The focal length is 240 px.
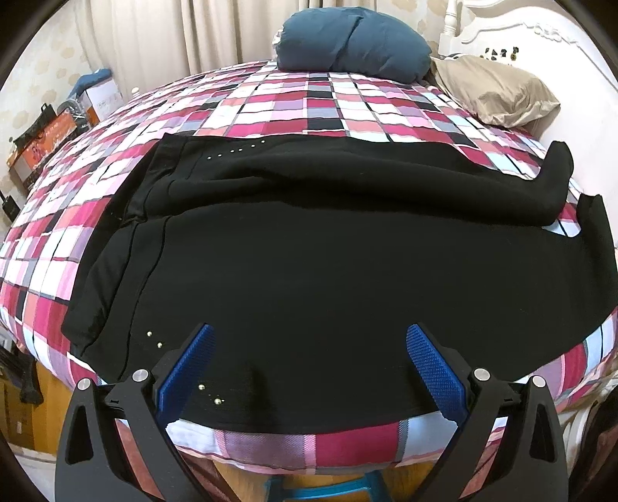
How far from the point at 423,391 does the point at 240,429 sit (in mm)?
133

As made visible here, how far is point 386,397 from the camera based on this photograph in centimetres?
13.6

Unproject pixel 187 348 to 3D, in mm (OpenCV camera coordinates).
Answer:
(-53, 39, 86)

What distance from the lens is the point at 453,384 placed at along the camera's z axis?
64 millimetres

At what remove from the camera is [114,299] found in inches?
6.59

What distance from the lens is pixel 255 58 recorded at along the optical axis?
3.493ft

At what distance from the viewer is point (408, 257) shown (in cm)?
19.2

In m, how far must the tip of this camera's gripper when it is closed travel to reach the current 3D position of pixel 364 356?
0.054

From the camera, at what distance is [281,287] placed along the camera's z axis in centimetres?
17.8

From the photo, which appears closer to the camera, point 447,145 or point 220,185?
point 220,185

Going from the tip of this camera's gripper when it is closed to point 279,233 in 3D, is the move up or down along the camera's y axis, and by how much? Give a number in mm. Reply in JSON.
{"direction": "up", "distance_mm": 56}

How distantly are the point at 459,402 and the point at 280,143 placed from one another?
0.325 meters

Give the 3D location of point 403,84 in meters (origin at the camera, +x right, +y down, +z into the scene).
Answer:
(0.300, -0.562, 0.570)

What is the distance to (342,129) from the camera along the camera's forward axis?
13.52 inches

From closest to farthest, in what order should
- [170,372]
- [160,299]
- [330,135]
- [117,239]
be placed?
[170,372] < [160,299] < [117,239] < [330,135]

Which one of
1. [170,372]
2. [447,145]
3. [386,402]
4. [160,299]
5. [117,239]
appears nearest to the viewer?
[170,372]

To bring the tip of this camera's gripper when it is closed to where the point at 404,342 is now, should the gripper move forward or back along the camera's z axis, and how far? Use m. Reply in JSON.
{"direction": "forward", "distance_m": 0.024}

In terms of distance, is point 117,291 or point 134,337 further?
point 117,291

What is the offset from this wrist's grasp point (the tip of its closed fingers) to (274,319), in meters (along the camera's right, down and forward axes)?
(-0.026, 0.009, 0.034)

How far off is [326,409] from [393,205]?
0.628 ft

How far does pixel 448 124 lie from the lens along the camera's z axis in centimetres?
39.8

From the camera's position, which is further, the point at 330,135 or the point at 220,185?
the point at 330,135

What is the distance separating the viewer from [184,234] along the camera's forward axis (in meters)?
0.203

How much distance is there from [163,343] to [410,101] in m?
0.678

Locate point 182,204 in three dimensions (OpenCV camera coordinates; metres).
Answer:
(-0.129, -0.054, 0.210)

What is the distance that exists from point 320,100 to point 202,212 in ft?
1.292

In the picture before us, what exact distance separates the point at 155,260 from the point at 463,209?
31.9cm
